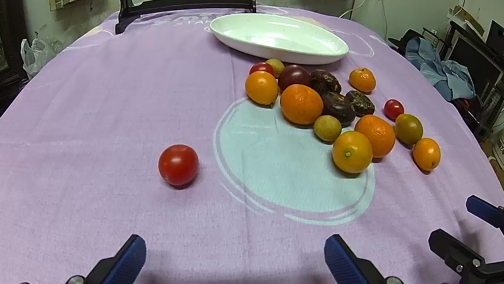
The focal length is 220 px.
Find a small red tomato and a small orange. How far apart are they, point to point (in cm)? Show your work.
Small red tomato: pixel (179, 159), depth: about 15.0 cm
Small orange: pixel (361, 78), depth: about 26.4 cm
Gap in the image plane: about 25.9 cm
Depth gap = 26.4 - 15.0 = 11.4 cm
Straight-line distance = sqrt(gap in the image plane^2 + depth gap^2) = sqrt(25.9^2 + 11.4^2) = 28.3 cm
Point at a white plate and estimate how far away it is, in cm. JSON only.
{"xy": [265, 36], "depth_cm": 37.2}
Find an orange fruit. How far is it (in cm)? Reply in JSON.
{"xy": [301, 102], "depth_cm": 19.6}
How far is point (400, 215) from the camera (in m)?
0.153
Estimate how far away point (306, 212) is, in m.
0.155
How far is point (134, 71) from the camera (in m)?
0.268
